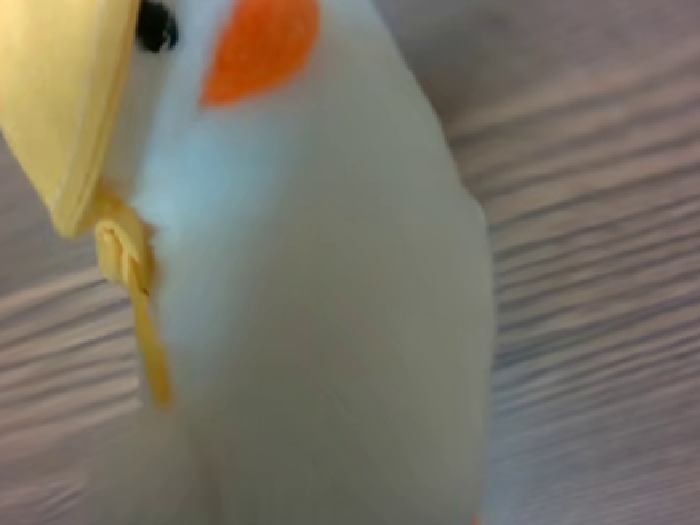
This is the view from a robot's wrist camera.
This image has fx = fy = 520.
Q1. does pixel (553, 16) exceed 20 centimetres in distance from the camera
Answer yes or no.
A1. No.

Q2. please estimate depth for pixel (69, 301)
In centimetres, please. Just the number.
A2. 14.7

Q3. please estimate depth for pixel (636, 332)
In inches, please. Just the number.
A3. 6.4

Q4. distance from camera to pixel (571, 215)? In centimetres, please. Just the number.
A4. 14.7

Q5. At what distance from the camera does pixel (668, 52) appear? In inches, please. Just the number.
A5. 5.3

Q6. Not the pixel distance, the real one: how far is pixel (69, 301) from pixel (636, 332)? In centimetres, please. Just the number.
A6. 16.8

